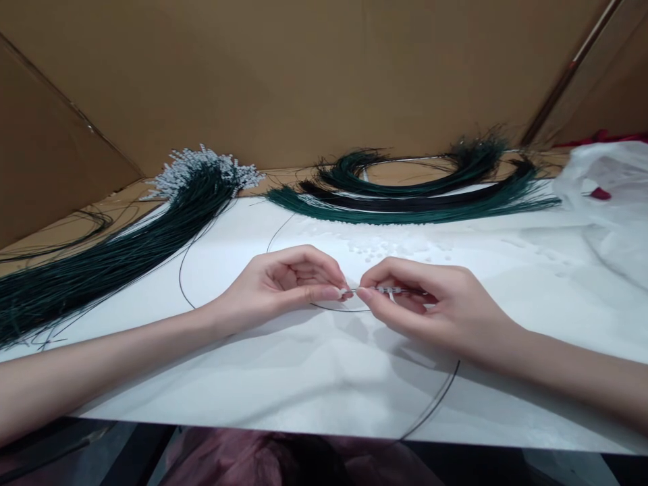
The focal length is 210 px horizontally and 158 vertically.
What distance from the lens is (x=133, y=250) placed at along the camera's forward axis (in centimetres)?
27.5

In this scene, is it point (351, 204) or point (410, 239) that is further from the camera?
point (351, 204)

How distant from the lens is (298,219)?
13.66 inches

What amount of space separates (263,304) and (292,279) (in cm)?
4.8

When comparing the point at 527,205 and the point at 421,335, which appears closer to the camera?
the point at 421,335

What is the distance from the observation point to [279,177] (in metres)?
0.485

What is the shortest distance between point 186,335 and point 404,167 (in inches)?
20.21

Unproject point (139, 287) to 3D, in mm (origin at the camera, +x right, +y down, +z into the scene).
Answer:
(-218, 70, 257)

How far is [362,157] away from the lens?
0.490m

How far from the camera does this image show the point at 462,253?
244 mm

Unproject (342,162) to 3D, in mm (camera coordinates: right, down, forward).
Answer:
(39, -222, 450)

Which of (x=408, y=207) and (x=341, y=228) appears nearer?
(x=341, y=228)

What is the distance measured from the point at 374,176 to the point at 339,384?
1.461 feet

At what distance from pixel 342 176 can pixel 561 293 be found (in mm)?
372

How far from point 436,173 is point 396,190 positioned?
13.5 cm

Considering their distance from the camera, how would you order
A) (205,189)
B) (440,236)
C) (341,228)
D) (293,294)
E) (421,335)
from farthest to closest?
(205,189)
(341,228)
(440,236)
(293,294)
(421,335)

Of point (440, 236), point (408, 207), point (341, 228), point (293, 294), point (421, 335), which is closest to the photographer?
point (421, 335)

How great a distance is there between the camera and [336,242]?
287mm

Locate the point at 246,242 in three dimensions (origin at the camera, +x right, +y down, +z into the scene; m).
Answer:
(-0.113, -0.002, 0.317)

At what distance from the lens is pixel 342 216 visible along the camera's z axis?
0.332m

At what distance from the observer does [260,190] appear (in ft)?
1.478

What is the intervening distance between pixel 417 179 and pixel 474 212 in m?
0.154

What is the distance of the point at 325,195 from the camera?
15.72 inches
